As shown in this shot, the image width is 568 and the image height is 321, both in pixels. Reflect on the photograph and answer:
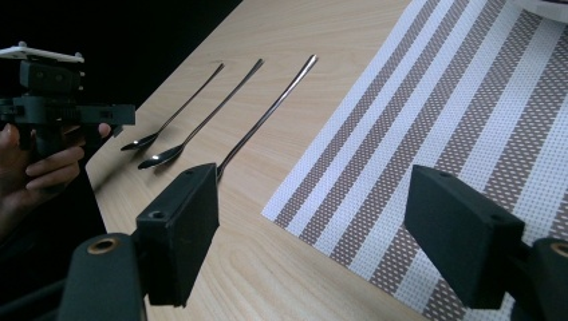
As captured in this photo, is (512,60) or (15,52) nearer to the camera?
(512,60)

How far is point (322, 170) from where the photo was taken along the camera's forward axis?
6.90 inches

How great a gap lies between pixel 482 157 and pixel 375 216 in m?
0.052

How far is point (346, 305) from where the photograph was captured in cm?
11.9

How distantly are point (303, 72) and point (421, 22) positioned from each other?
102 mm

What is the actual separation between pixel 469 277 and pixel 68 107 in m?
0.414

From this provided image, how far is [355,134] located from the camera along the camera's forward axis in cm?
17.8

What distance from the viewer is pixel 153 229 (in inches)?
2.55

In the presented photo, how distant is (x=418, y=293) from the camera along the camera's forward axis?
0.351 ft

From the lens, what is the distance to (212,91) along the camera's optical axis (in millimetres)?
381

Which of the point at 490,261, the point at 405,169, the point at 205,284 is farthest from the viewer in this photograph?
the point at 205,284

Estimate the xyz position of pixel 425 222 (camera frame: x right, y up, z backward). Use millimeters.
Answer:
(43, -19, -88)

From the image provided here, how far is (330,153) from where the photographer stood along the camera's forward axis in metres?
0.181

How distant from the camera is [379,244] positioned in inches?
5.00

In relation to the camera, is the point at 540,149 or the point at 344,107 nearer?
the point at 540,149

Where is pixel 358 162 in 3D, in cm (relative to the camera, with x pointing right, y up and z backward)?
(4.2, -0.1, -16.3)

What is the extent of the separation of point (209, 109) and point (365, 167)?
0.789 feet
